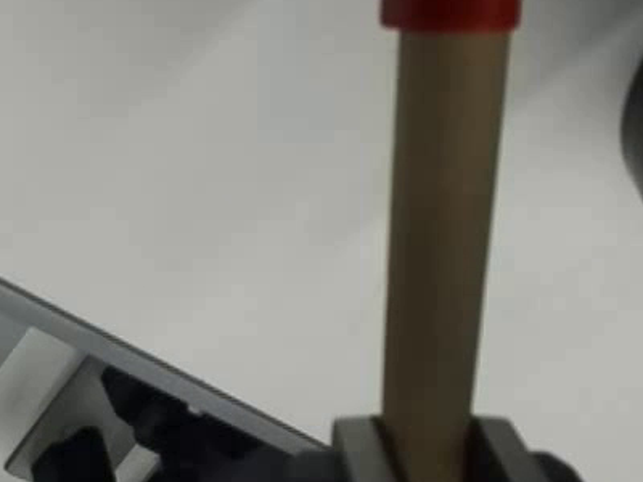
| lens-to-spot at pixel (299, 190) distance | 260mm. |
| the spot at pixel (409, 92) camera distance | 149mm. |
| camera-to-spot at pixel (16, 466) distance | 317mm. |
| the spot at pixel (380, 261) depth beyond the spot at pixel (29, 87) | 47mm. |
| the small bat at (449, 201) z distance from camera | 152mm. |
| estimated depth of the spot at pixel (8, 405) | 298mm. |
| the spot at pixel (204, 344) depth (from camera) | 291mm. |
